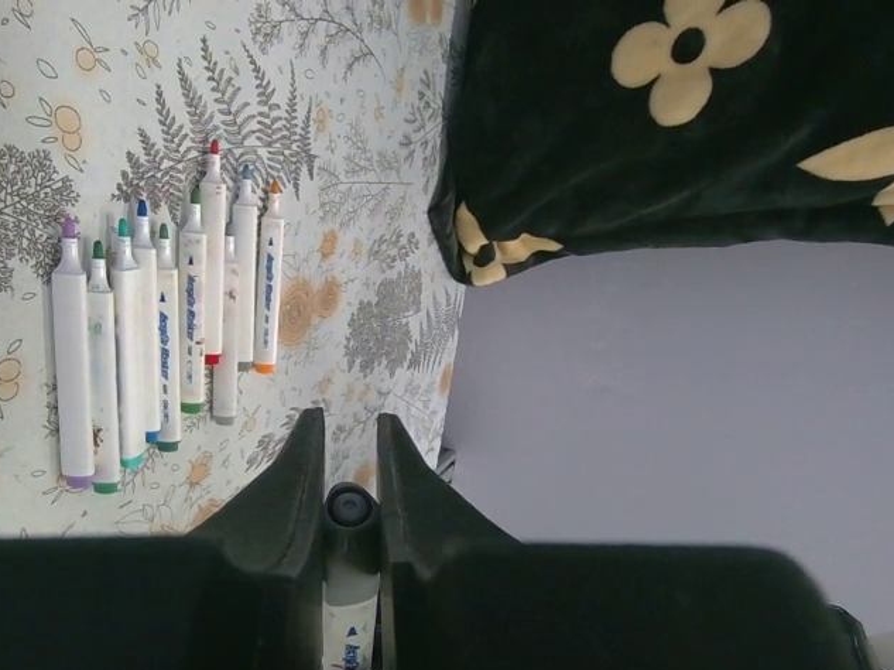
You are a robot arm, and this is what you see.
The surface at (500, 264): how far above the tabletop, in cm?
It's 5.8 centimetres up.
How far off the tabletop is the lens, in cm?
The camera is at 20.9 centimetres.
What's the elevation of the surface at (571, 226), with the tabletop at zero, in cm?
It's 12.1 centimetres up.
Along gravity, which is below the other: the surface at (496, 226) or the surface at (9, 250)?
It's the surface at (9, 250).
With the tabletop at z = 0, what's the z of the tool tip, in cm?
The drop is 14.9 centimetres.
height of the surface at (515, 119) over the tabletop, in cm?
Its height is 6.8 centimetres.
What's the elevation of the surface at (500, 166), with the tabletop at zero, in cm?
Its height is 6.0 centimetres.
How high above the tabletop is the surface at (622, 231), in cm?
It's 16.6 centimetres up.
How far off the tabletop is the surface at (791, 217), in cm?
Its height is 29.9 centimetres.
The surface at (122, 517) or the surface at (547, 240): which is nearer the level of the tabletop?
It's the surface at (122, 517).
